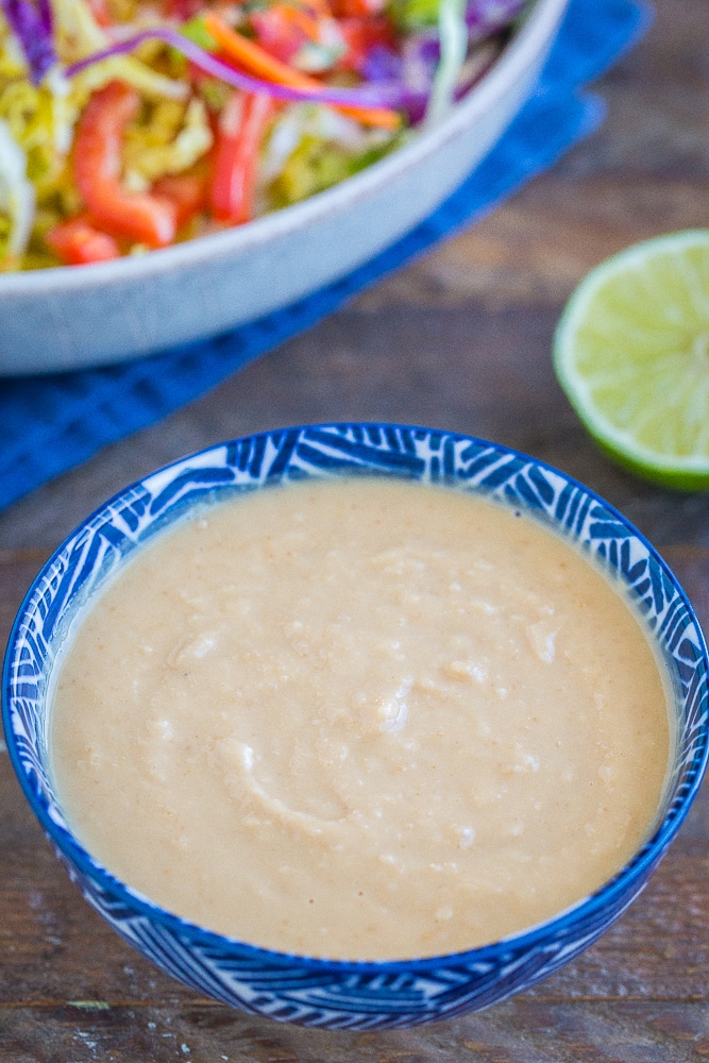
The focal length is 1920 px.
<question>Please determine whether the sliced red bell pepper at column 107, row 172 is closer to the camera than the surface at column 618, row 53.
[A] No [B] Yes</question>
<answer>[B] Yes</answer>
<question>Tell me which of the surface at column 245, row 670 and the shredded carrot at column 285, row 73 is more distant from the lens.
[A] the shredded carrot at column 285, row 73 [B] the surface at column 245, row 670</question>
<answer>[A] the shredded carrot at column 285, row 73</answer>
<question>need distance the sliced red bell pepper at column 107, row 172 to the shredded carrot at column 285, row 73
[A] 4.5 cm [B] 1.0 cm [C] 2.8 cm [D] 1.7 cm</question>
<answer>[A] 4.5 cm</answer>
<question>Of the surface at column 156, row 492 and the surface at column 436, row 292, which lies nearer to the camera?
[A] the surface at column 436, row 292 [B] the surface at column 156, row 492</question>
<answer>[B] the surface at column 156, row 492</answer>
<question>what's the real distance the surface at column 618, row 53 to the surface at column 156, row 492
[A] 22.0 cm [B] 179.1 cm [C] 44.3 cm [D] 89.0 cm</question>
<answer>[A] 22.0 cm</answer>
